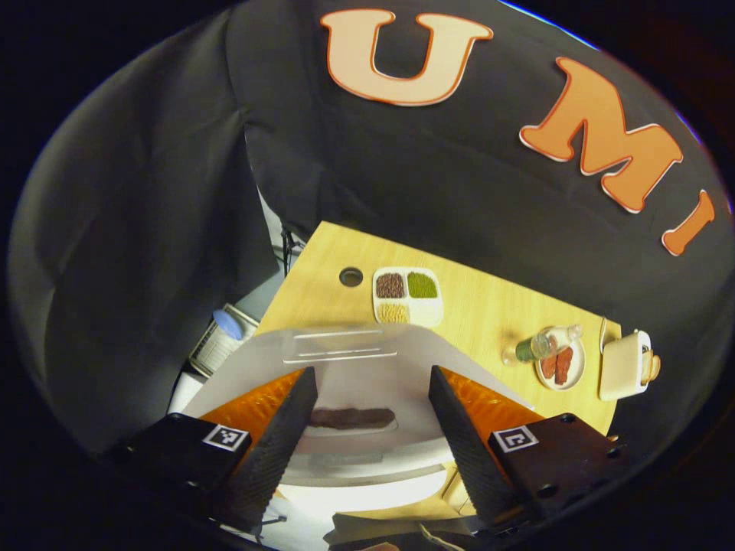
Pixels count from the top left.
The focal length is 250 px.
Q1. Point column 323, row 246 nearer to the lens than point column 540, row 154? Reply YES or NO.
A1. NO

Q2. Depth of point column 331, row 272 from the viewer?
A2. Roughly 64.2 cm.

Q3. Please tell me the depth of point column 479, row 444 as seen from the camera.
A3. The depth is 6.5 cm.

